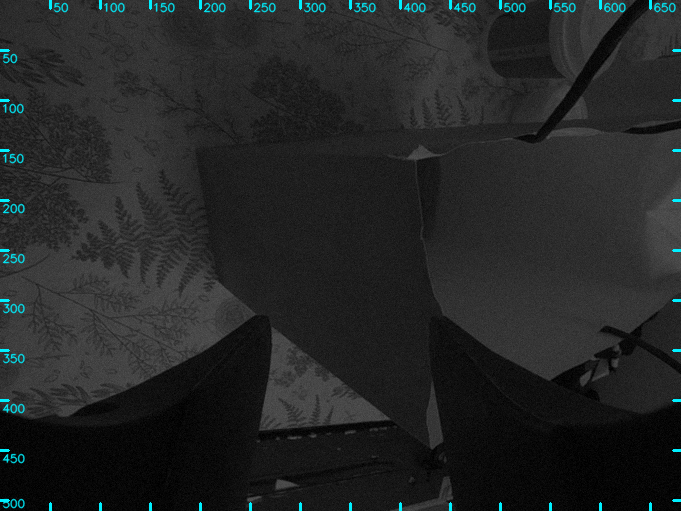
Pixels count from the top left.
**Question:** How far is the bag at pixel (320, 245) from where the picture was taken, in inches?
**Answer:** 8.7 in

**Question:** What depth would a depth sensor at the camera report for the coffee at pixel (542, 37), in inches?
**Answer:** 16.4 in

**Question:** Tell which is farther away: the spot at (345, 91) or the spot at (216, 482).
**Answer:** The spot at (345, 91)

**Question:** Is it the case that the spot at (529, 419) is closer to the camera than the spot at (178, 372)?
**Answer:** Yes

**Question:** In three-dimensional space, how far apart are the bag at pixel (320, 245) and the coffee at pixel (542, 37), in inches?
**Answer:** 13.4 in

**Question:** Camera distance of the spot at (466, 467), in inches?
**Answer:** 3.8 in

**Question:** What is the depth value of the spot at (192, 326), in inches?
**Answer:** 15.5 in

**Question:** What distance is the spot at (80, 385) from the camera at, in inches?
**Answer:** 14.0 in

